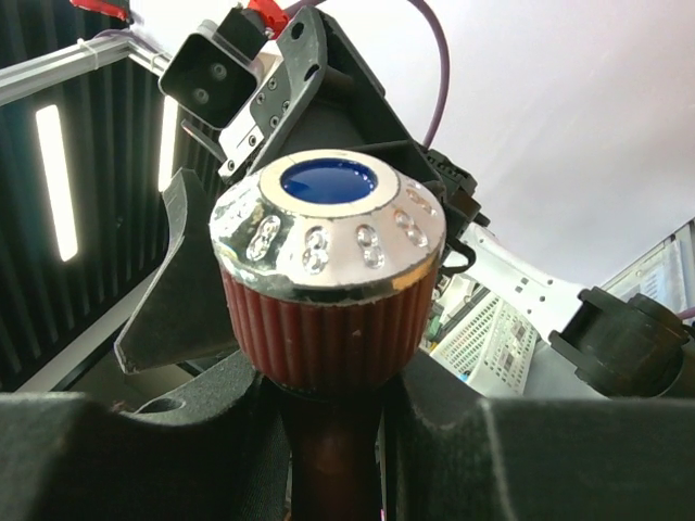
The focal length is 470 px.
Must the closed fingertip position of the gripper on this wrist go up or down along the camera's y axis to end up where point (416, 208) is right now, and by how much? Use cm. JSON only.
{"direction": "up", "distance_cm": 2.7}

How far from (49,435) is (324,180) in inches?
2.39

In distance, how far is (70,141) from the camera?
2.914 metres

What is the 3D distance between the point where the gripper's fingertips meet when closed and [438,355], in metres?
0.968

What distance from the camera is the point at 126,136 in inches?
128.30

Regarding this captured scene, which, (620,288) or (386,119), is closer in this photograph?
(386,119)

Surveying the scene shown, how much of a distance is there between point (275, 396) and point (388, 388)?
0.023 m

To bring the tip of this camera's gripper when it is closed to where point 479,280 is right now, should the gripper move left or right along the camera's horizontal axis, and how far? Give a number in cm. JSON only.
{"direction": "right", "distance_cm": 14.6}

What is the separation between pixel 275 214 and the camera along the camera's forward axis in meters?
0.074

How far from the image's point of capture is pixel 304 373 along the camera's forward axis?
0.082 meters

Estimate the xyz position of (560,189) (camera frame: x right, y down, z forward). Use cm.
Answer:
(30.5, -10.2, 65.7)

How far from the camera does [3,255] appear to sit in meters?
3.225

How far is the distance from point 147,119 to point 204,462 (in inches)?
146.16

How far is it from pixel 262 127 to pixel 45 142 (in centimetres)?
309.3

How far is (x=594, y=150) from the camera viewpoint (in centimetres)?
60.3

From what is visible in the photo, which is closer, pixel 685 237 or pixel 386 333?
pixel 386 333

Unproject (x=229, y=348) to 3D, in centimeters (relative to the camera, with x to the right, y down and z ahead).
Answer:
(-4.9, 3.7, 19.8)

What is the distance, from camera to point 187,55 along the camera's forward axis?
0.239 m

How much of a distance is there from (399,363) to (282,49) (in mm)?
158

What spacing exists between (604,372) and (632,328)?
0.042 meters

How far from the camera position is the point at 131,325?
0.553ft

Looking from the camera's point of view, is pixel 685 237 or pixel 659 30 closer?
pixel 659 30

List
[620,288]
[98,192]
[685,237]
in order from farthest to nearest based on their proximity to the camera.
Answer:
[98,192] > [620,288] > [685,237]

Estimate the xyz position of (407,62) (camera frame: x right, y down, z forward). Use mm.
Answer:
(85, -277, 648)

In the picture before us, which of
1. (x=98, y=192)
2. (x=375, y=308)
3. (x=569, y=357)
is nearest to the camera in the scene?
(x=375, y=308)

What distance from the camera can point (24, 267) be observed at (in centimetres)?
342.2

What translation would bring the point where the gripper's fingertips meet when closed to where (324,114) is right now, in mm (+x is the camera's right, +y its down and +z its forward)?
(-6, -72, 22)
